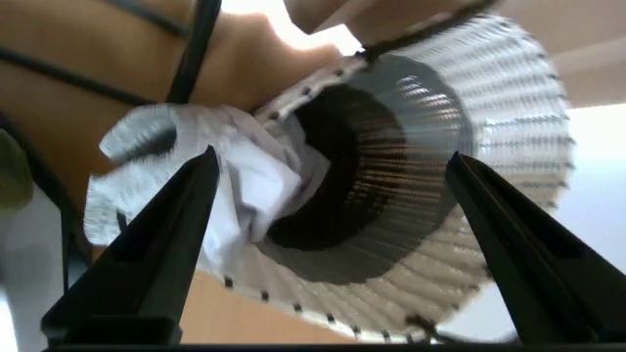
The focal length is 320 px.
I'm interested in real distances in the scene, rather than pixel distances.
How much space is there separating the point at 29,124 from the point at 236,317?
55.0 cm

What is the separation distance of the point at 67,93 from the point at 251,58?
1.037 ft

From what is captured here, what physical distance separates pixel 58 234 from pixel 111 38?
322 millimetres

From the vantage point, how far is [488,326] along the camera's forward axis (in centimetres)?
77.2

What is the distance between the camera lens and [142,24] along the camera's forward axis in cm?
52.5

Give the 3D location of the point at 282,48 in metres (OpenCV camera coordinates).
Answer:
(-0.059, -0.259, 0.639)

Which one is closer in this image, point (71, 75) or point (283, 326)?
point (71, 75)

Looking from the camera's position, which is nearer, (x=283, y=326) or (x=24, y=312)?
(x=24, y=312)

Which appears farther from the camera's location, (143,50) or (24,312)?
(143,50)

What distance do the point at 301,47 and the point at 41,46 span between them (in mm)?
436

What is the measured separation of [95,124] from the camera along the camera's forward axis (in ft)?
1.73

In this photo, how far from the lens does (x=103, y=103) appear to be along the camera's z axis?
524 millimetres

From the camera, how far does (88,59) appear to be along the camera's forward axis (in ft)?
1.66

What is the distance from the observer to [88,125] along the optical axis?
0.52 metres

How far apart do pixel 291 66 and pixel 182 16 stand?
21.9 cm

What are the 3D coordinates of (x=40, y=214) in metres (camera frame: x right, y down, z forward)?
(-0.328, 0.046, 0.377)

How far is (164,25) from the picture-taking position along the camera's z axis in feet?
1.77

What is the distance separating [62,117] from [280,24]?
41.5 centimetres

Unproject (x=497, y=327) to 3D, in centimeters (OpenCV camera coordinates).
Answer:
(44.9, 36.4, 75.7)

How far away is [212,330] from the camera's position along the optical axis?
721 mm

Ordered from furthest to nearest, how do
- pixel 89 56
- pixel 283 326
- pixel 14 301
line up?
1. pixel 283 326
2. pixel 89 56
3. pixel 14 301

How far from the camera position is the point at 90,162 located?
532mm

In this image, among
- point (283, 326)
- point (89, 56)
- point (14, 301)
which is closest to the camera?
point (14, 301)
